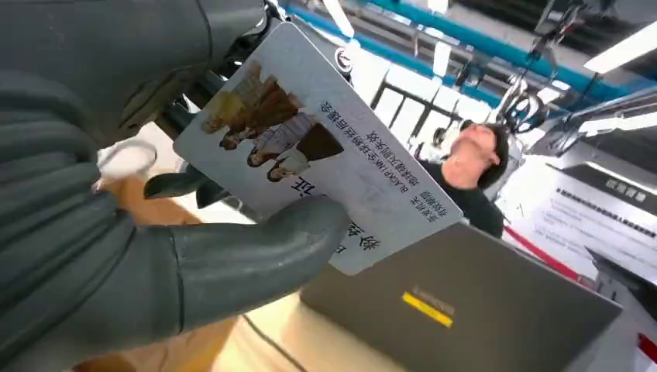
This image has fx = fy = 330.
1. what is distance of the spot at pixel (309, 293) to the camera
0.563 m
